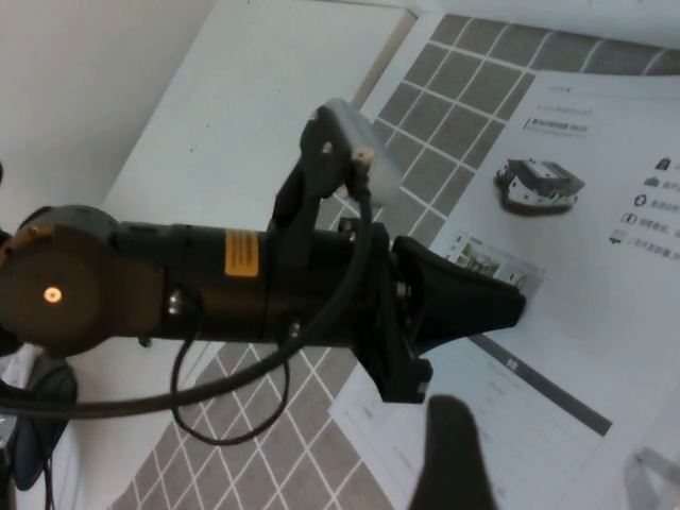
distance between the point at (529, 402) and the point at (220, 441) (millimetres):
327
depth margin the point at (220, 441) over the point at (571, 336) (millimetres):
248
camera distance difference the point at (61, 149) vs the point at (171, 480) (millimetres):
592
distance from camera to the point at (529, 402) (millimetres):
320
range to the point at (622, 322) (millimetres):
304
